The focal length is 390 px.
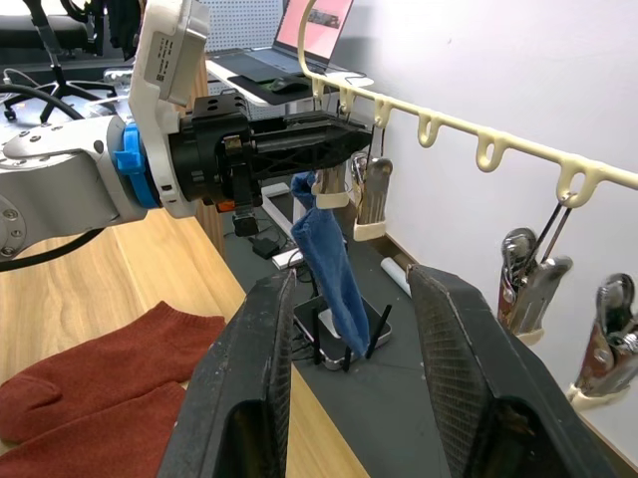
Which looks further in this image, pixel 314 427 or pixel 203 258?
pixel 203 258

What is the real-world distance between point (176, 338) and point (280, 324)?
337 millimetres

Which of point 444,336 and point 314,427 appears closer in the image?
point 444,336

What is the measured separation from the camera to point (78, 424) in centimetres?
29.9

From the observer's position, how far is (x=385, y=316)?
1013 millimetres

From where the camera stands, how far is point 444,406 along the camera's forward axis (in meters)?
0.08

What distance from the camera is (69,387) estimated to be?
0.32 m

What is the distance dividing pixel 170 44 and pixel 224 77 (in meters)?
1.13

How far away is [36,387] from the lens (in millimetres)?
314

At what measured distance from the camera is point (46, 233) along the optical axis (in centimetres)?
22.6

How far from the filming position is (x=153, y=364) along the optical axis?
1.150 feet

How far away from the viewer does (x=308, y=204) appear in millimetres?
298

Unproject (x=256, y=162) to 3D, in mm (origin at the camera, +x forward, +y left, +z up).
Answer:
(229, 37, 44)

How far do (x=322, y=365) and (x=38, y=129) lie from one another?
952 mm

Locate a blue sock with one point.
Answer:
[334,268]

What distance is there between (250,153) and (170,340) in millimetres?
232

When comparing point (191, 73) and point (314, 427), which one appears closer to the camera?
point (191, 73)

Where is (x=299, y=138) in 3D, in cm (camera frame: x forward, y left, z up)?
(23.2, 1.2, 5.8)
